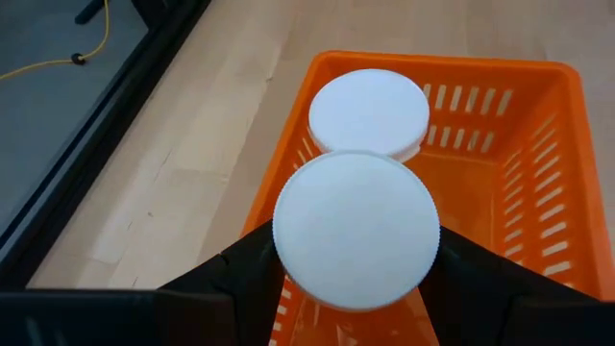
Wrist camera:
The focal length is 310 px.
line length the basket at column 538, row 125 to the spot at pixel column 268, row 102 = 16.0 centimeters
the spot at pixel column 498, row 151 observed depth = 16.4 centimeters
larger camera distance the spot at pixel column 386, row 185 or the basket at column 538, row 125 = the basket at column 538, row 125
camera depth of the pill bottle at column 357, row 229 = 8.3 centimeters
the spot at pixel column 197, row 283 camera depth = 6.0 centimeters
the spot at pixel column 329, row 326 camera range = 14.1 centimeters
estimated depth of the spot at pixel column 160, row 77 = 25.8 centimeters
